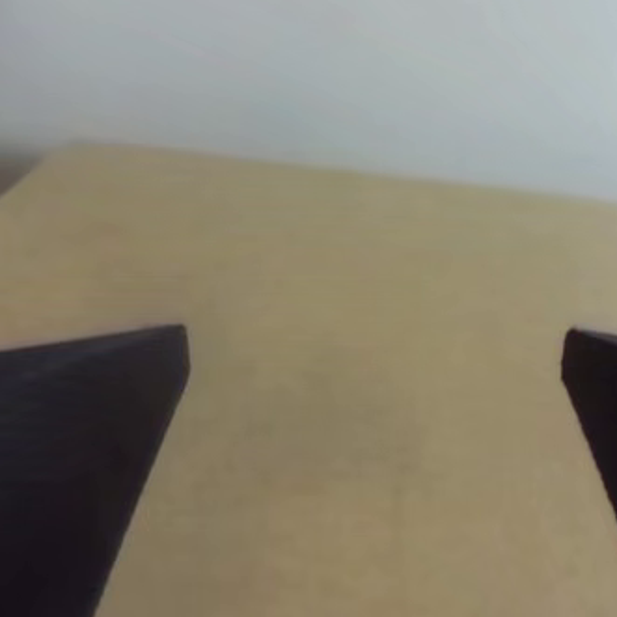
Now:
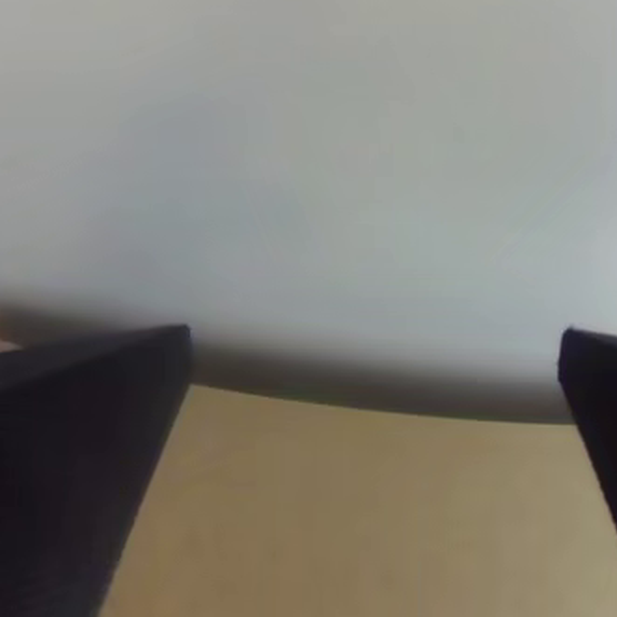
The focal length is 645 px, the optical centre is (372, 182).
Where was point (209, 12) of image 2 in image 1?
out of view
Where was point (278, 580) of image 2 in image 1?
[365, 229]
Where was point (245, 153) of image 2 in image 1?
out of view
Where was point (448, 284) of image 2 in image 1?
[487, 80]
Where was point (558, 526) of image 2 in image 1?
[615, 225]
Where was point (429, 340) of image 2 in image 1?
[474, 143]
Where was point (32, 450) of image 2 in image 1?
on the gripper
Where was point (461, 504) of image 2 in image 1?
[523, 205]
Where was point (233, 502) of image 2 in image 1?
[317, 189]
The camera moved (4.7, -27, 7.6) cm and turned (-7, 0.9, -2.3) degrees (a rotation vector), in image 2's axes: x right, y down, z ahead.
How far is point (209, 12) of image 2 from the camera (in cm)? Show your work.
Match in image 1: out of view, so can't triangulate
Depth: about 44.1 cm
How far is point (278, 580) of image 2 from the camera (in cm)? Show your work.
Match in image 1: (365, 229)
Lens distortion: too large to triangulate
Depth: about 34.5 cm
